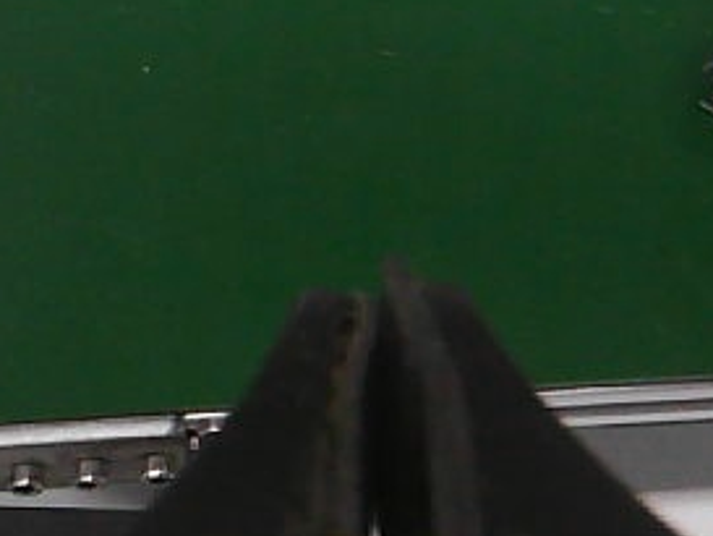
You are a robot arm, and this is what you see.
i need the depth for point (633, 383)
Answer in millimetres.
297 millimetres
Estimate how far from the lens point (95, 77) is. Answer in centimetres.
33.4 centimetres
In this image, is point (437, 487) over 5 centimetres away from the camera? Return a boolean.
true
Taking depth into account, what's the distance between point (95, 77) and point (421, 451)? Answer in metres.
0.256 metres
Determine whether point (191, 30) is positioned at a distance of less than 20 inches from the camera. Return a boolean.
true
